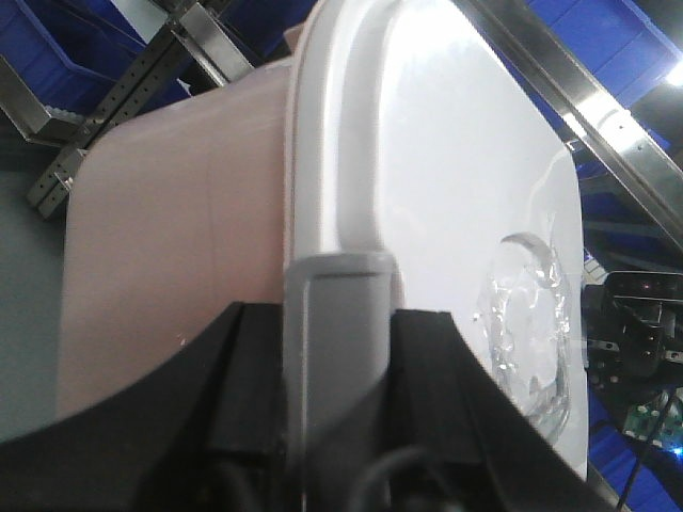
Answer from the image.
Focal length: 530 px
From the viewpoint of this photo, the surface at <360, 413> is 0.090 metres away.
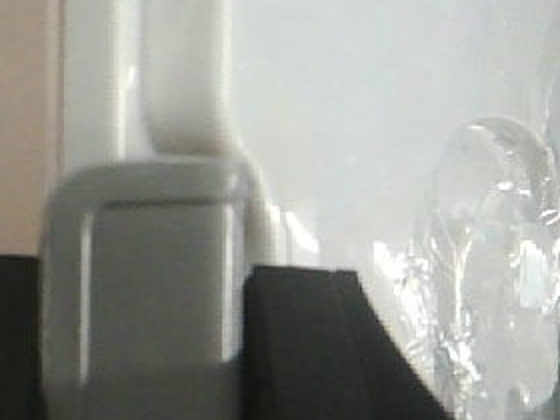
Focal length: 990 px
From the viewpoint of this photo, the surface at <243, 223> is 0.110 metres away.
